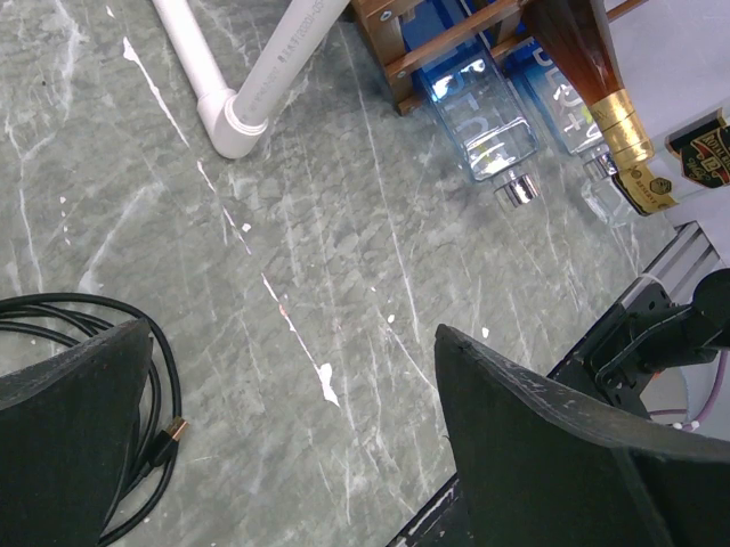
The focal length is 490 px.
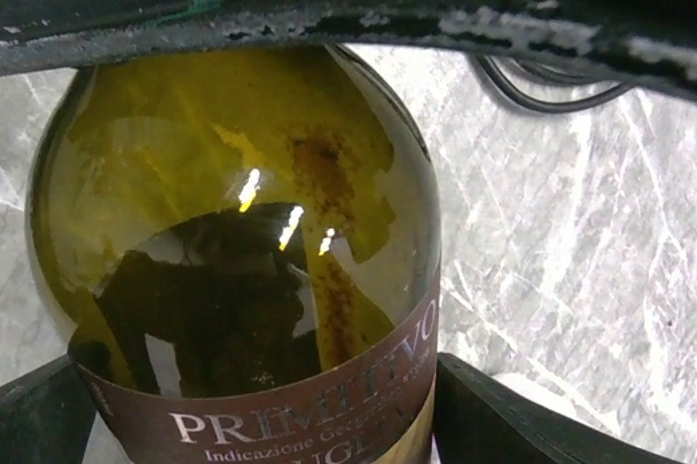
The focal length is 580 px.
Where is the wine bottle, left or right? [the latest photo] Left.
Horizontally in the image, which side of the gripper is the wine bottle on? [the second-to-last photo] Right.
